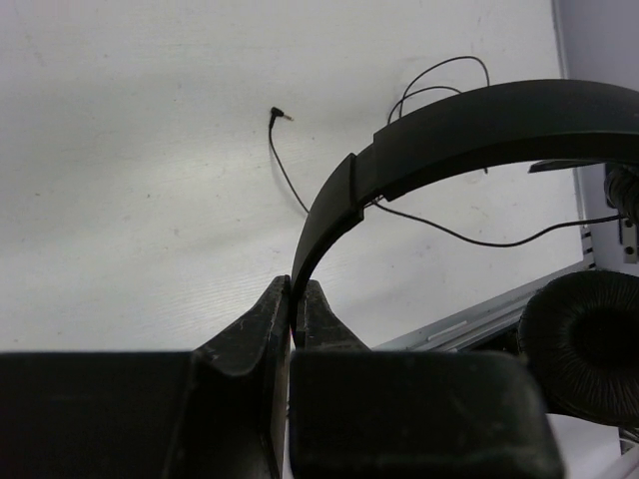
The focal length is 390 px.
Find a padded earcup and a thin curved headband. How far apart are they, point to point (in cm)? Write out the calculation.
Padded earcup: at (580, 323), depth ≈ 17.3 cm
Thin curved headband: at (571, 124), depth ≈ 7.7 cm
Offset across the image ≈ 9.0 cm
Depth offset = 17.3 - 7.7 = 9.6 cm
Straight-line distance = sqrt(offset across the image^2 + depth offset^2) = sqrt(9.0^2 + 9.6^2) = 13.2 cm
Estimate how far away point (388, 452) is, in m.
0.03
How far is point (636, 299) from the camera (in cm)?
17.0
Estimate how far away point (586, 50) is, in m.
0.66
